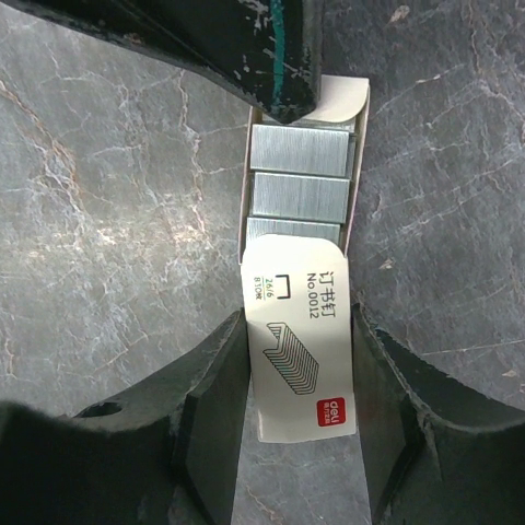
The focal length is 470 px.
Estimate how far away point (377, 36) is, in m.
0.134
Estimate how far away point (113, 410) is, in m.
0.072
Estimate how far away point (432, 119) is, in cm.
14.0
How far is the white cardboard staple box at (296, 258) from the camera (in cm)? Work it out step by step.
Actual size ≈ 3.0 cm
Edges: (239, 256), (347, 260)
Size in pixels = √((347 - 239)² + (260 - 256)²) = 108 px
Distance = focal length × actual size / size in pixels = 470 × 3.0 / 108 = 13.1 cm
